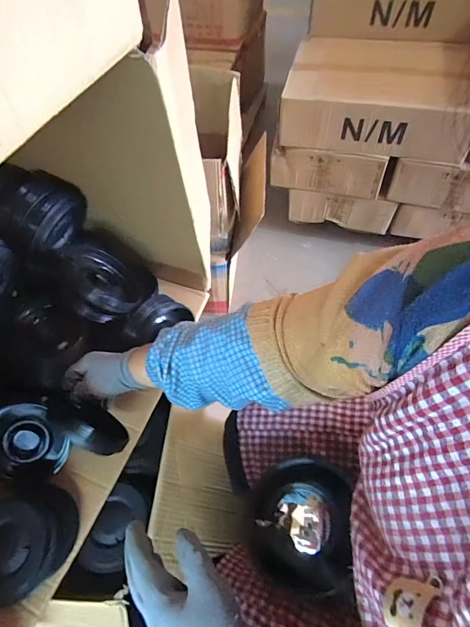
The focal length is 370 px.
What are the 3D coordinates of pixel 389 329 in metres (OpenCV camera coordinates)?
(0.111, 0.012, 0.272)

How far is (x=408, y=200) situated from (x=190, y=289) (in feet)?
3.966

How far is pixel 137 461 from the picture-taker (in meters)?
0.602

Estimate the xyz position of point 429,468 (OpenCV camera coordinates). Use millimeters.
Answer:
(133, 107, 257)

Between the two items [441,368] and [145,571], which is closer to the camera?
[441,368]

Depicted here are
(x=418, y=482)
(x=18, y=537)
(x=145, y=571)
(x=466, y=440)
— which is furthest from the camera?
(x=18, y=537)

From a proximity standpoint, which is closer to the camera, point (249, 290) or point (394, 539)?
point (394, 539)

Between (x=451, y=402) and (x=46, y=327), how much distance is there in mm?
572

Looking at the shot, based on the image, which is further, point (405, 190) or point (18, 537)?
point (405, 190)

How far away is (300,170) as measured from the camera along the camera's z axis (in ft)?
5.092

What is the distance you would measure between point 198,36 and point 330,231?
4.093 feet

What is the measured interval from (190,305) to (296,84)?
3.978 feet

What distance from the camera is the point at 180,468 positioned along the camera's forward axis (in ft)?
1.944

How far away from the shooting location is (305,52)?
5.110 feet

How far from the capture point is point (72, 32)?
0.914 feet

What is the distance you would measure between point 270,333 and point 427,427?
0.159 m

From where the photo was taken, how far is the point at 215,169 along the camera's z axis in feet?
3.351

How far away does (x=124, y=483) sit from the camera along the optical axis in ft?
1.939

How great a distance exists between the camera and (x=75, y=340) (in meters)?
0.608

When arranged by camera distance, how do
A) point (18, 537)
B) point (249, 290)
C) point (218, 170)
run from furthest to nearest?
point (249, 290), point (218, 170), point (18, 537)

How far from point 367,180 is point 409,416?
1450 mm

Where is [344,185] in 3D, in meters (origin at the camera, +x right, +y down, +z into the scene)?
(0.447, -0.523, 1.551)

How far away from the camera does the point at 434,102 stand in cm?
134.5
